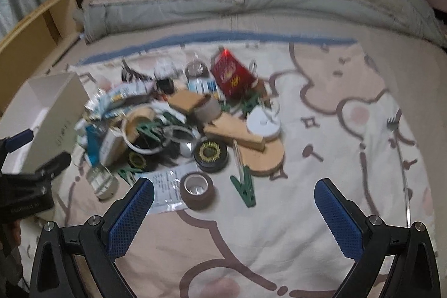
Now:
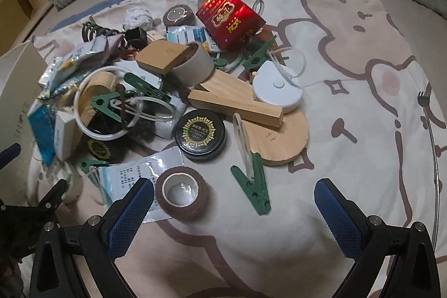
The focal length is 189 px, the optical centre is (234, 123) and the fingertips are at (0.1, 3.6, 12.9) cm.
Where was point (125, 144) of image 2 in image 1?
[156, 160]
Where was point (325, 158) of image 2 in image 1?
[297, 172]
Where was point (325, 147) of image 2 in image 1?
[297, 164]
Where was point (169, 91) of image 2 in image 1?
[191, 125]
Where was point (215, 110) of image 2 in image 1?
[221, 138]
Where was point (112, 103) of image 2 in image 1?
[154, 129]
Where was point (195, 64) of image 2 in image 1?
[208, 108]
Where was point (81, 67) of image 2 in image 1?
[126, 101]
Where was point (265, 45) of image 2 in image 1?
[257, 95]
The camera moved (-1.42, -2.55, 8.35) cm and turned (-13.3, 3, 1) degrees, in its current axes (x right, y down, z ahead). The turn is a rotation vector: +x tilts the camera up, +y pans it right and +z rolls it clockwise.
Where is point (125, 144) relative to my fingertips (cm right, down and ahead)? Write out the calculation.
In image 1: (156, 160)
Lens distortion: noticeable, but triangulation still works here
Without the rotation = (156, 160) rotated by (13.3, -3, -1) degrees = (146, 117)
Shift in y = 117 - 144 = -27 px
Pixels from centre = 117 - 123 = -6 px
Depth = (focal length × move down - pixels from centre × move ahead) / shift = (189 × (-2.55) - (-6) × 8.35) / (-27) = (-481.95 - (-50.1)) / (-27) = -431.85 / (-27) = 16.0 cm
Right of the camera ≈ -10.6 cm
Down from the camera ≈ 2.1 cm
From the fingertips = (right, down, depth) - fingertips = (-10.6, 2.1, 16.0) - (0.1, 3.6, 12.9) = (-10.7, -1.5, 3.1) cm
Between the fingers? no
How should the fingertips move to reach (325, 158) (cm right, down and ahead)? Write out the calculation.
In image 1: (297, 172)
Lens distortion: too large to triangulate
Depth by eye ≈ 15.6 cm
Right of the camera ≈ 8.3 cm
Down from the camera ≈ 3.2 cm
From the fingertips = (right, down, depth) - fingertips = (8.3, 3.2, 15.6) - (0.1, 3.6, 12.9) = (8.2, -0.4, 2.7) cm
Between the fingers? no
